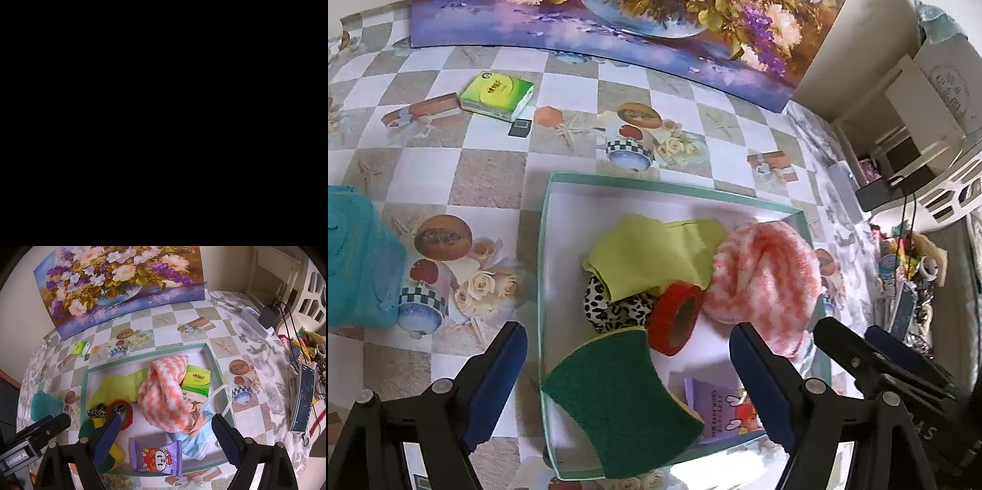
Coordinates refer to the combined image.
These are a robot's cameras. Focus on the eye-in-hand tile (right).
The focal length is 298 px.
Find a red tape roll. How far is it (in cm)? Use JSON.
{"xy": [675, 318], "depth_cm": 20.4}
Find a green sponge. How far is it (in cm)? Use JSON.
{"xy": [623, 403], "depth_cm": 16.3}
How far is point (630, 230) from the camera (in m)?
0.23
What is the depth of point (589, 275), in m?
0.24
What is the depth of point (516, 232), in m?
0.23
